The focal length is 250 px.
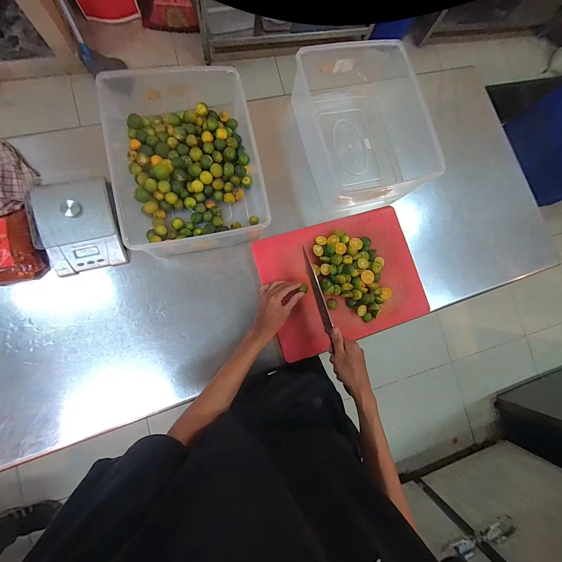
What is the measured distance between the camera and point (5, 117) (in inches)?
52.28

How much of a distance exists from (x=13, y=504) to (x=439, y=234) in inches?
80.95

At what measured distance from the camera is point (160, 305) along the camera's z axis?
1.869ft

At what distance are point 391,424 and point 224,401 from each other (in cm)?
142.4

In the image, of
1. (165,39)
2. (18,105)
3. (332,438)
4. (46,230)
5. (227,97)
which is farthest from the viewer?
(165,39)

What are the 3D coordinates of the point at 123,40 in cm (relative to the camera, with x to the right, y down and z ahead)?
(-93.3, -142.4, 146.7)

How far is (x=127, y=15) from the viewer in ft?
4.572

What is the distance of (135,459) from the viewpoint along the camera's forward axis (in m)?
0.327

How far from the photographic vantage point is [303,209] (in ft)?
2.165

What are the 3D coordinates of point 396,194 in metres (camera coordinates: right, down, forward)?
(0.322, -0.241, 0.688)

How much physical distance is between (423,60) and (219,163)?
80.35 inches

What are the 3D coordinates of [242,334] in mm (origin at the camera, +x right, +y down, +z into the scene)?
(-90, 126, 580)

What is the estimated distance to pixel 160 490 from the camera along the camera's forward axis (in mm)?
269

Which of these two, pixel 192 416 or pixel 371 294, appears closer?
pixel 192 416

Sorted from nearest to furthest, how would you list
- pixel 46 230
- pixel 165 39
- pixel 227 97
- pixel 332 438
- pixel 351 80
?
pixel 332 438, pixel 46 230, pixel 227 97, pixel 351 80, pixel 165 39

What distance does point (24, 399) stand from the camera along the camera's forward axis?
0.509 metres

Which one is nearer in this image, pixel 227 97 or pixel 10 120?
pixel 227 97

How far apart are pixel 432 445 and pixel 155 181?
185.1 centimetres

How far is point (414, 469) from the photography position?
1.362m

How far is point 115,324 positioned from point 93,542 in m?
0.414

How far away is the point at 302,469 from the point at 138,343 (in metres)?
0.429

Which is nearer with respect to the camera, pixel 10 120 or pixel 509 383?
pixel 10 120

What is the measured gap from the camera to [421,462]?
54.24 inches
